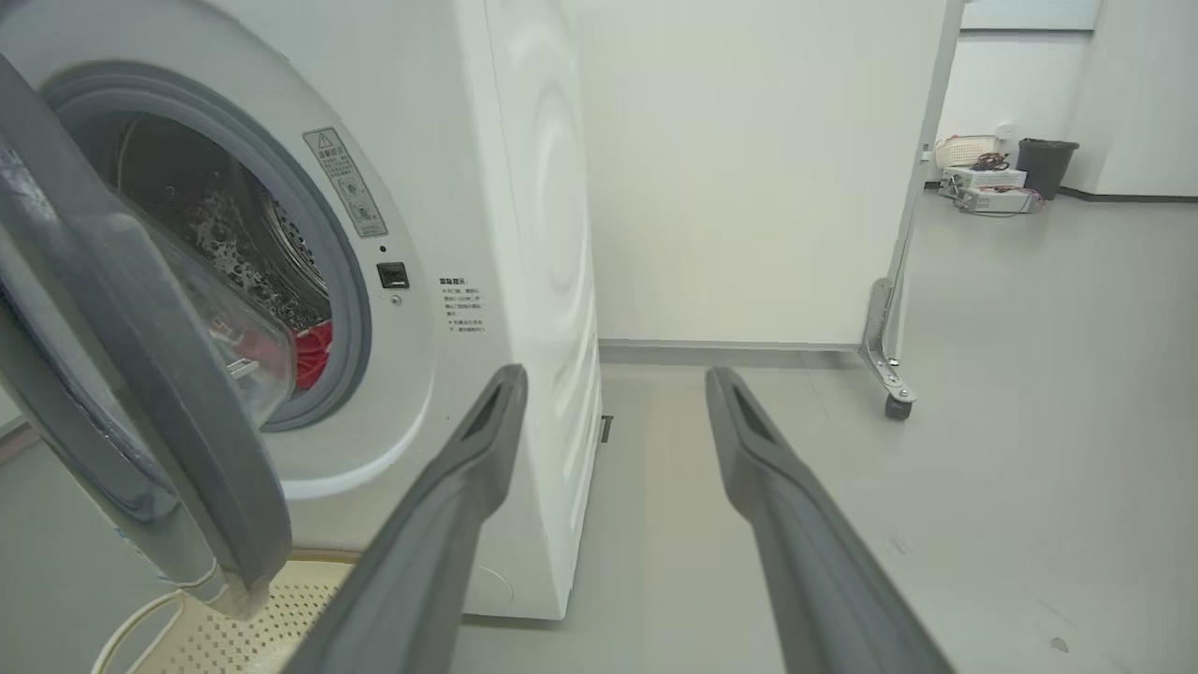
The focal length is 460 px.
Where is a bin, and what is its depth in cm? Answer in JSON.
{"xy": [1043, 164], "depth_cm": 234.8}
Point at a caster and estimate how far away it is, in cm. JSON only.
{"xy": [898, 408], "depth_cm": 85.6}
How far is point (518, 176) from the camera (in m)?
0.357
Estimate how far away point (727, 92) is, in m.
0.783
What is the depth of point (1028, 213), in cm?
220.7
